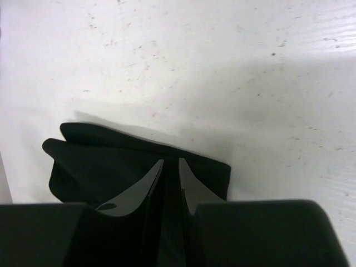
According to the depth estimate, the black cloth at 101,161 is 8.4 inches from the camera.
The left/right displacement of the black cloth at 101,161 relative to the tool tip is 2.8 inches left.
